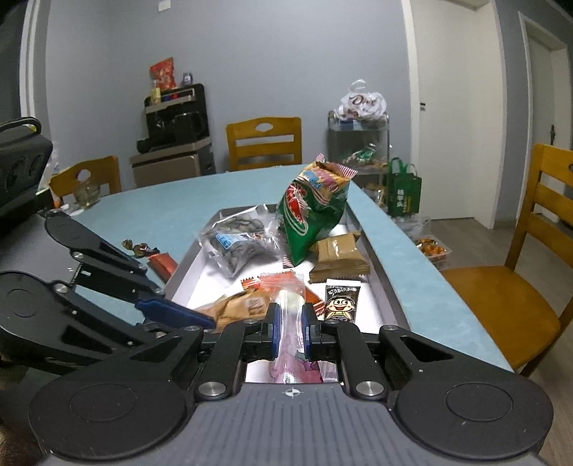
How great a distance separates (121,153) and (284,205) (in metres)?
1.78

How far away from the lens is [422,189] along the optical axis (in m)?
1.84

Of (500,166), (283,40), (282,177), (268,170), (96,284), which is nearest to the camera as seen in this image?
(96,284)

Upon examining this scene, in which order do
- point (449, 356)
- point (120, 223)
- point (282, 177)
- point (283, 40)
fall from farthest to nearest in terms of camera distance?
point (283, 40) > point (282, 177) > point (120, 223) > point (449, 356)

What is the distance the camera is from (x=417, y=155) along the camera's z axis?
5.258ft

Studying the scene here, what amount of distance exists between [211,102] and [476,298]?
1656mm

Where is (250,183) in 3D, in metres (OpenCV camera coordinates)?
(-0.100, -0.153, 0.646)

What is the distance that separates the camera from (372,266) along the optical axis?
0.24 meters

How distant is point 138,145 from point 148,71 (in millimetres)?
572

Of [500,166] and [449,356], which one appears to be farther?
[500,166]

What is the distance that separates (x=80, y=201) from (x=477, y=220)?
2.72m

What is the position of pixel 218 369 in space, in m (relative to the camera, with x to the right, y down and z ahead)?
(-0.019, 0.033, 0.063)

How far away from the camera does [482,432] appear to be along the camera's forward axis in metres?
0.03

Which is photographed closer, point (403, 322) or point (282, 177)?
point (403, 322)

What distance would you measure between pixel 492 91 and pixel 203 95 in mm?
2111

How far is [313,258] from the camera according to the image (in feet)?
1.01

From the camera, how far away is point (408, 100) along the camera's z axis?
1.43m

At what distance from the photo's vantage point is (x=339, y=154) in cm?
149.3

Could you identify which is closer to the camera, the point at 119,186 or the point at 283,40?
the point at 119,186

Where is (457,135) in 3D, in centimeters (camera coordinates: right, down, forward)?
(127.6, -84.5, 163.2)

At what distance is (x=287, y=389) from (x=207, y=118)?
170.8 cm

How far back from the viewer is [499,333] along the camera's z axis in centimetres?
52.1

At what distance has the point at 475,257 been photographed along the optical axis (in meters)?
1.54
